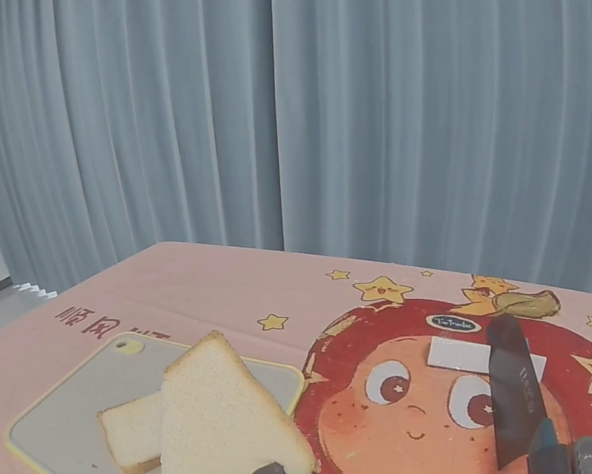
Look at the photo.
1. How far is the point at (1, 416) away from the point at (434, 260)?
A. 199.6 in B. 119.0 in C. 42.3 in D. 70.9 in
C
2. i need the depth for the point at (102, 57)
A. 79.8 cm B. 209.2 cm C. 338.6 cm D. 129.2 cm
D
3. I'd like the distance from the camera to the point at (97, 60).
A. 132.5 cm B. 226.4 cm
A
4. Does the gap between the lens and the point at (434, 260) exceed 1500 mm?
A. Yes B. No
B
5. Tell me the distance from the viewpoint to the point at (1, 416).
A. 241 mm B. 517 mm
A
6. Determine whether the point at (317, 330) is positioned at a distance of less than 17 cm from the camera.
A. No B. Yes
A
